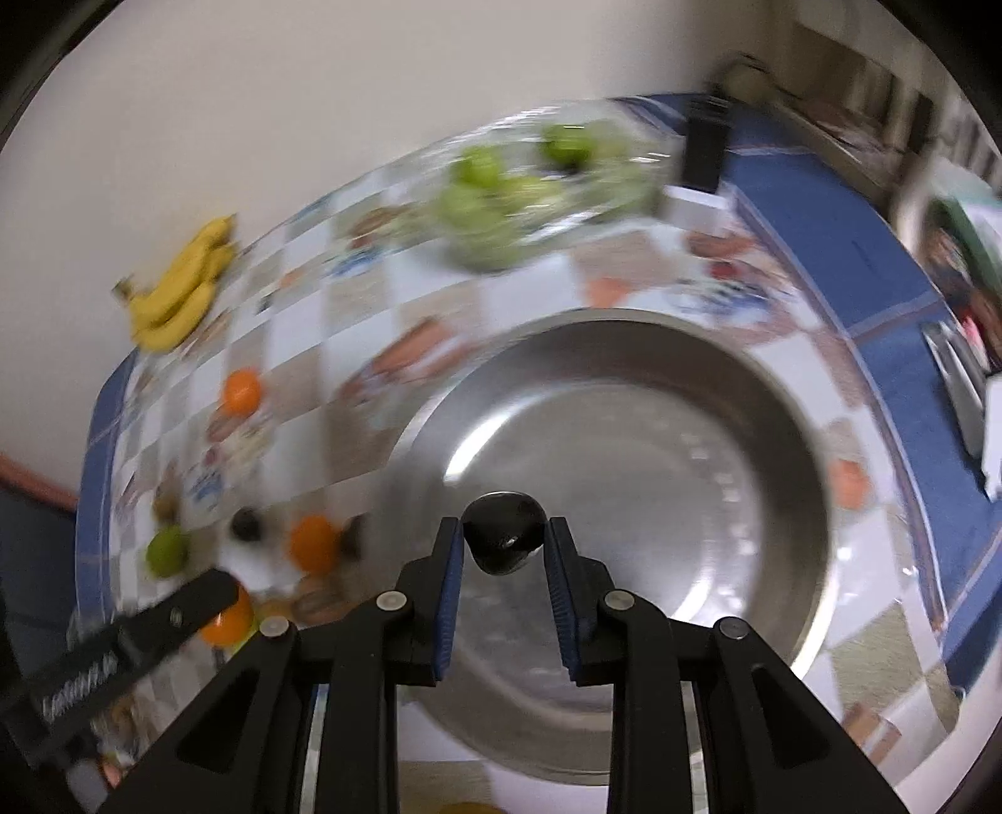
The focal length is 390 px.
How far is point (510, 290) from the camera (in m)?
0.25
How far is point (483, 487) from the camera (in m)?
0.21
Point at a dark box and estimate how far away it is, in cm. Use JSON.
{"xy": [704, 146], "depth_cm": 17.4}
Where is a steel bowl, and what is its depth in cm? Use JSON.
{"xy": [739, 475], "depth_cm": 17.4}
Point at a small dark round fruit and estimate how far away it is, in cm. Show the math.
Pixel: (502, 531)
Endpoints: (489, 493), (523, 565)
Apparent span = sqrt((523 - 489)^2 + (565 - 493)^2) = 80 px
Physical span ≈ 2.8 cm
Depth = focal length * physical span / apparent span = 390 * 2.8 / 80 = 13.7 cm
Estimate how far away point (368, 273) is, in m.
0.30
